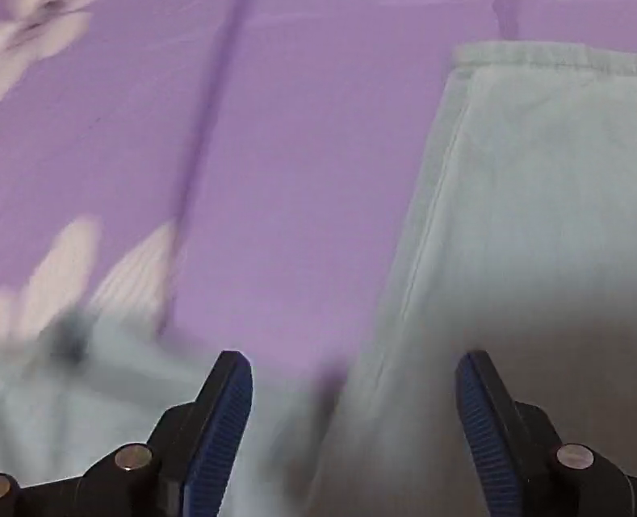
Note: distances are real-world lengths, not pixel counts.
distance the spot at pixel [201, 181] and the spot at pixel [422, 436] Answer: 6.4 inches
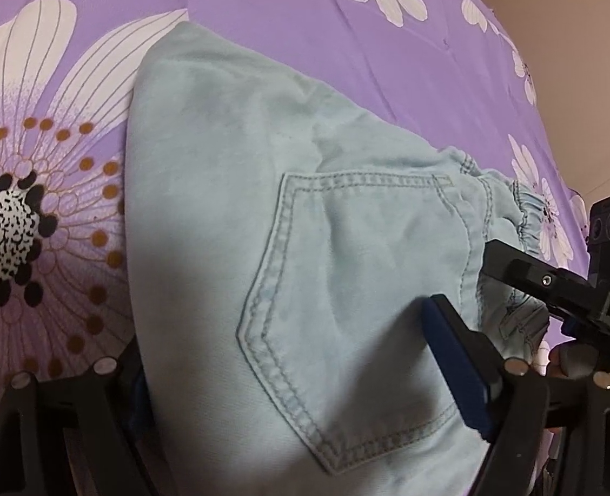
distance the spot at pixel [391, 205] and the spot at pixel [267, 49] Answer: 5.3 inches
